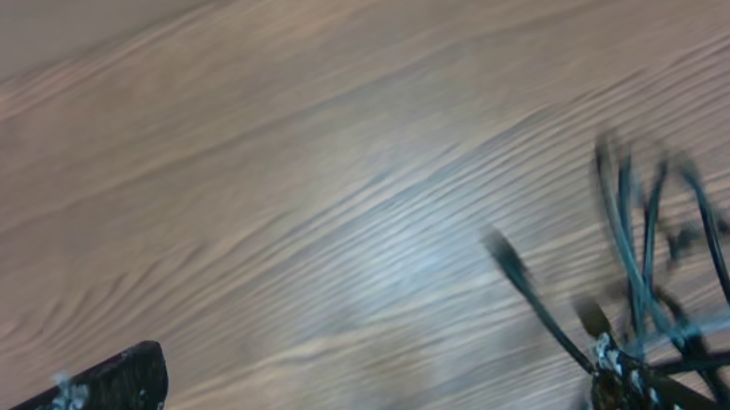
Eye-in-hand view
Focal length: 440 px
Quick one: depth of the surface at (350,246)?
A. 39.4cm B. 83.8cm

A

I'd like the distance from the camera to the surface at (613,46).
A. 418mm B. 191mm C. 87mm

A

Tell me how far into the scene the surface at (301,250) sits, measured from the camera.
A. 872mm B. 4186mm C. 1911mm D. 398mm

D

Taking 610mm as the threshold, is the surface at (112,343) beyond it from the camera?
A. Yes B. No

B

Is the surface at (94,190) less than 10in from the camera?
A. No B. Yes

A

